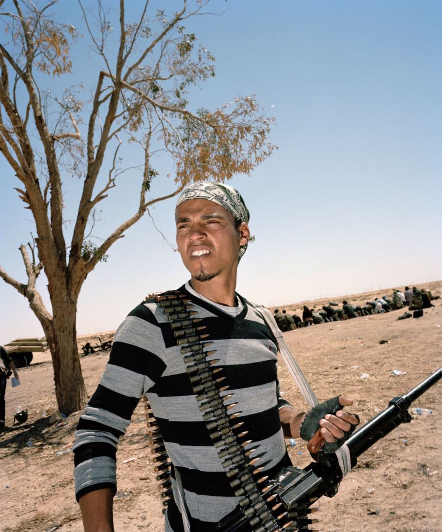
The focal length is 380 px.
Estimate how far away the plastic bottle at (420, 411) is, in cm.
598.8
